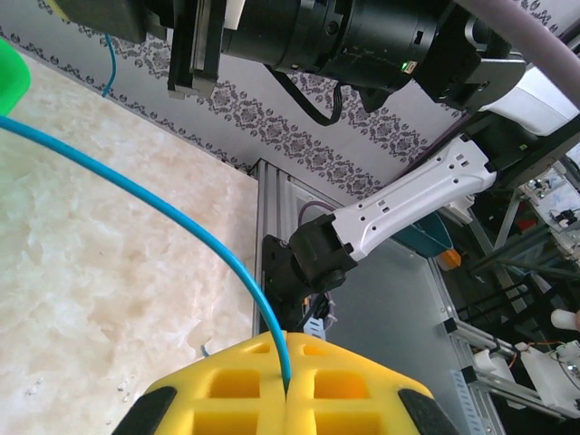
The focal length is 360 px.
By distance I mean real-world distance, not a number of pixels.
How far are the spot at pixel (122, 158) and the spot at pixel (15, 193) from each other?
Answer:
Looks like 15.5 centimetres.
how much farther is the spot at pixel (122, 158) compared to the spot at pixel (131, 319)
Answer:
That's about 13.4 centimetres.
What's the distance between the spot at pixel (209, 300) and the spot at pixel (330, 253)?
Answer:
My estimate is 16.7 centimetres.
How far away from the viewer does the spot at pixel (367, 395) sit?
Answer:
Looks like 6.6 centimetres.
